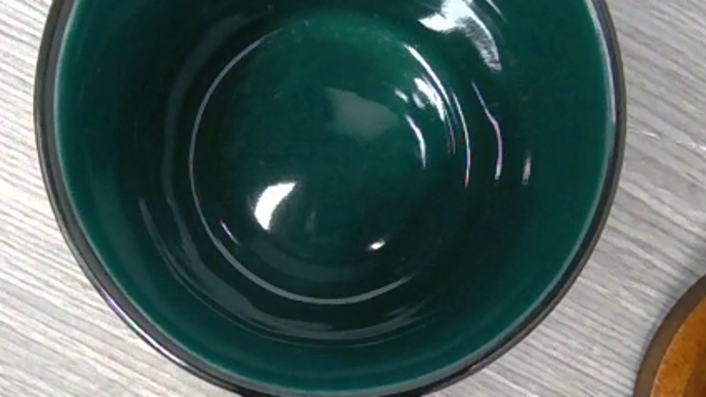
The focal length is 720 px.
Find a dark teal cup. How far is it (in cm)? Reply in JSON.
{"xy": [333, 82], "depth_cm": 15.1}
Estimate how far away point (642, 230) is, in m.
0.203
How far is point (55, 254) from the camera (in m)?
0.207
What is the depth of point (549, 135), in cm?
12.3
